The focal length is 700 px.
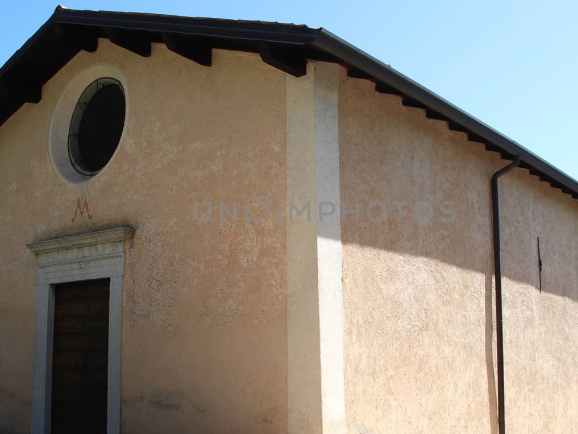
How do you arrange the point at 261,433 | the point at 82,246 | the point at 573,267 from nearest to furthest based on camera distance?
1. the point at 261,433
2. the point at 82,246
3. the point at 573,267

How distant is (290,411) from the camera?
6.16 m

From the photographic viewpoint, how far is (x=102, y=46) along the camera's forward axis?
356 inches

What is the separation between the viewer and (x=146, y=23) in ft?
24.0

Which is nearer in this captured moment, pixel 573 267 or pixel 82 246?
pixel 82 246

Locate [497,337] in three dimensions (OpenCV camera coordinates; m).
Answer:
(2.54, 1.47, 8.48)

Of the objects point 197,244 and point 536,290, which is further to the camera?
point 536,290

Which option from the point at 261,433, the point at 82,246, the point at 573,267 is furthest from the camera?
the point at 573,267

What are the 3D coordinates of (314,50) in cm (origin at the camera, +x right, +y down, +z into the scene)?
(23, -150, 634)

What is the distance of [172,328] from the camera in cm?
734

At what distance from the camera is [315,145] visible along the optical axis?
635cm

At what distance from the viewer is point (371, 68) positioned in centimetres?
637

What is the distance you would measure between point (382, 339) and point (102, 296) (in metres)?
3.49

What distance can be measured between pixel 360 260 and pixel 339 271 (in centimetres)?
35

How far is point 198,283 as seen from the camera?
7174 mm

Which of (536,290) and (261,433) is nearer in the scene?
(261,433)

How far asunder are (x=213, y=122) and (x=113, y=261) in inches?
82.1

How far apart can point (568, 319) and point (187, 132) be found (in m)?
6.55

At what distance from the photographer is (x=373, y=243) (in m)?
6.80

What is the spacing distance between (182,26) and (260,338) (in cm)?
311

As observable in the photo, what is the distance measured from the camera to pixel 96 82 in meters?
9.39

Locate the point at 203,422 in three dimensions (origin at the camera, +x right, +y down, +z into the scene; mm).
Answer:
(-823, 1987, 6899)

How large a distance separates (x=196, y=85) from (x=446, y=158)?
9.68ft
